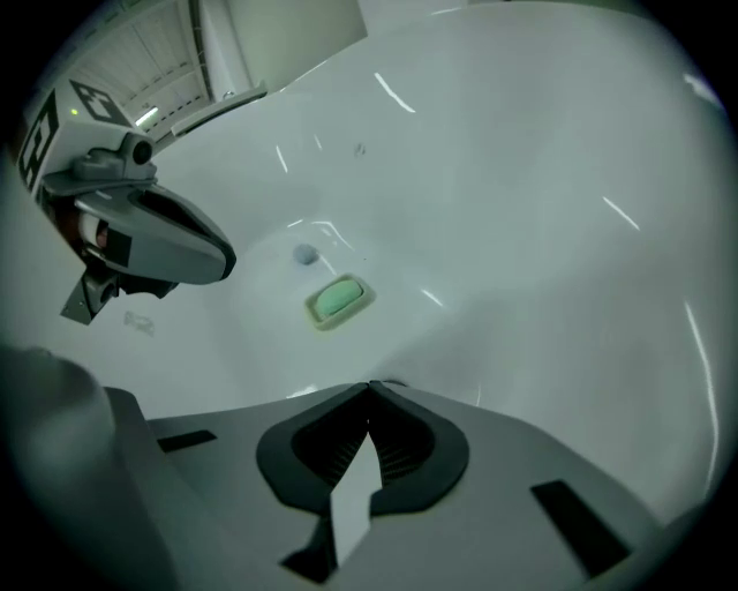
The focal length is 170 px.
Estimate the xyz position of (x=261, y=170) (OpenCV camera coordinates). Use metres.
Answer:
(-0.388, -0.451, 0.489)

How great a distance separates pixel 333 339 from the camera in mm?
296

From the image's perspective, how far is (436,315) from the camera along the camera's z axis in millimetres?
278

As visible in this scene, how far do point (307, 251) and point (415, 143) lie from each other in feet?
1.13

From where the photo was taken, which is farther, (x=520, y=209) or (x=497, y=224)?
(x=497, y=224)

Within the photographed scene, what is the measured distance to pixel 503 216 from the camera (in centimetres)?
16.1

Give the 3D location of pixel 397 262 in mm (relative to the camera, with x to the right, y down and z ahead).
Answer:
(59, -69, 359)

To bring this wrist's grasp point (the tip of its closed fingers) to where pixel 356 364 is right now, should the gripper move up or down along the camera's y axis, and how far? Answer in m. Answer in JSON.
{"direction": "down", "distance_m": 0.055}

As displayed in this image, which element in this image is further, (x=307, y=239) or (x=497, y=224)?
(x=307, y=239)

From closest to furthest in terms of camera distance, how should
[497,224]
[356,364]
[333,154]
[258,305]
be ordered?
[497,224] → [356,364] → [333,154] → [258,305]

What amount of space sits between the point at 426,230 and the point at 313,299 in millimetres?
246

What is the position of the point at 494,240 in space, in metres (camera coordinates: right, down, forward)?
(0.157, -0.069, 0.187)

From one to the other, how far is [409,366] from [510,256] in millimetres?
200

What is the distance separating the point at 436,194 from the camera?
8.72 inches

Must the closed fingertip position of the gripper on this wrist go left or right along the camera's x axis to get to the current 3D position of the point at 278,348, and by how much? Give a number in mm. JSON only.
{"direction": "left", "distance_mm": 168}

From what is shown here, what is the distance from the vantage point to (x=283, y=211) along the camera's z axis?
1.857 ft

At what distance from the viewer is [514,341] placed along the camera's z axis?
0.589 ft

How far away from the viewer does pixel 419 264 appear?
0.32 meters

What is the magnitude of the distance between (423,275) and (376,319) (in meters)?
0.12

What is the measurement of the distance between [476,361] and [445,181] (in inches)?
9.86

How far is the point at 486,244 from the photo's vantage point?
19.9 centimetres

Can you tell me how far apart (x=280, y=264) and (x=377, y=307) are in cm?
31.9

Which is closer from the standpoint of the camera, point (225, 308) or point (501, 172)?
point (501, 172)

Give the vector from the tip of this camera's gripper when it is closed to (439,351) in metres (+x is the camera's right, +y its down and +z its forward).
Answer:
(0.114, 0.031, 0.139)

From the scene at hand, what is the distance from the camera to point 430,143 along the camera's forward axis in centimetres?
18.0

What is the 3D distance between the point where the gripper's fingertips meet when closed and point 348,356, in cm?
17.6

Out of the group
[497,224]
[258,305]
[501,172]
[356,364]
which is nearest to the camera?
[501,172]
